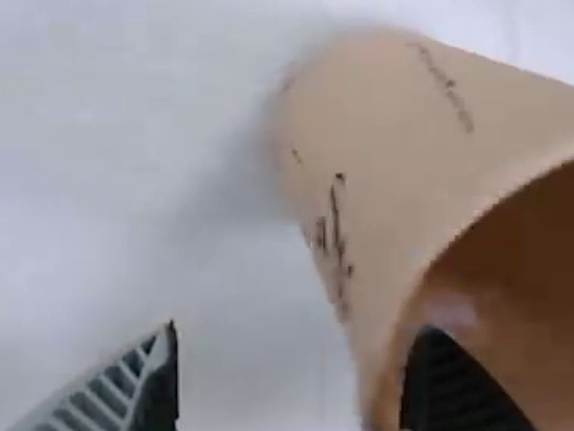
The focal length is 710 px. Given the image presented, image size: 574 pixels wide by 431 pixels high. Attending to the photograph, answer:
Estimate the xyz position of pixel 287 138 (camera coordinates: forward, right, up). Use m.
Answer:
(0.172, 0.000, 0.019)

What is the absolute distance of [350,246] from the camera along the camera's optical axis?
0.397 ft

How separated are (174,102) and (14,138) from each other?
4.1 centimetres

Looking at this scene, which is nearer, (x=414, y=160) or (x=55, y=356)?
(x=414, y=160)

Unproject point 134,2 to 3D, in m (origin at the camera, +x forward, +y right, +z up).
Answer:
(0.166, -0.036, 0.050)

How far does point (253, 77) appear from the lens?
0.178 metres

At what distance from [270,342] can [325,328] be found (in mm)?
17

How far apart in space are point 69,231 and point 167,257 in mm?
28

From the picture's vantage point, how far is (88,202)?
18.4cm

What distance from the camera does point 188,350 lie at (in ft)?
0.690

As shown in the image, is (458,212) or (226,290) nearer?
(458,212)

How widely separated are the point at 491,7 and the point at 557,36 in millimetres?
21

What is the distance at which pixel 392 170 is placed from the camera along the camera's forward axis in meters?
0.119

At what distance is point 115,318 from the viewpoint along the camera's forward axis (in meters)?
0.200

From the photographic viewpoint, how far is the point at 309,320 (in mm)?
215

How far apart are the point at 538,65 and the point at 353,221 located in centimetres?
9.8

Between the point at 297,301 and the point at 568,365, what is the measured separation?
8.4cm

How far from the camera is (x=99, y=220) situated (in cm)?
18.7

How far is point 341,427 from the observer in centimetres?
23.7

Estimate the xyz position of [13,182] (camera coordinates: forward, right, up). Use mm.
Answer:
(178, -70, 9)

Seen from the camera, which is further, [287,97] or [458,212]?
[287,97]
